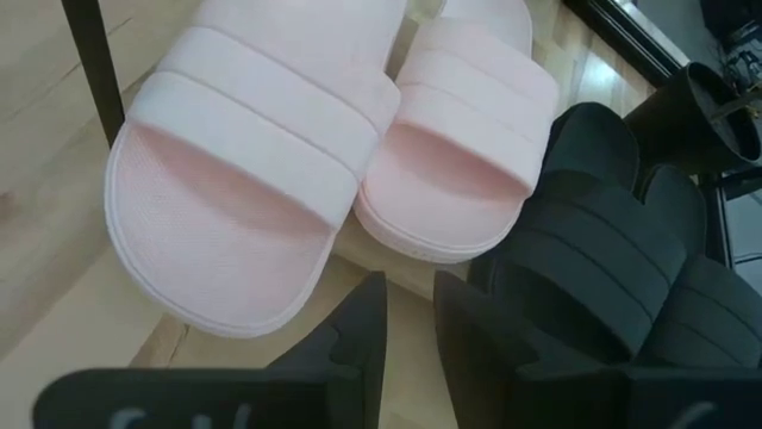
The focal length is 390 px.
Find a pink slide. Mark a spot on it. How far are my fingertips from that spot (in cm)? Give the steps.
Where the fingertips would meet: pixel (416, 284), depth ≈ 10.9 cm
Pink slide: pixel (260, 114), depth ≈ 14.7 cm
Forward = object depth - fingertip depth = 14.7 - 10.9 = 3.8 cm
Right of the fingertips ≈ -5.6 cm
Down from the fingertips ≈ -5.7 cm
Distance = sqrt(forward^2 + right^2 + down^2) = sqrt(3.8^2 + (-5.6)^2 + (-5.7)^2) = 8.8 cm
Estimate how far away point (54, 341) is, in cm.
17.1
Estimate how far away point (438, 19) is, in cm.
21.4
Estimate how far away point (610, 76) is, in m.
0.517
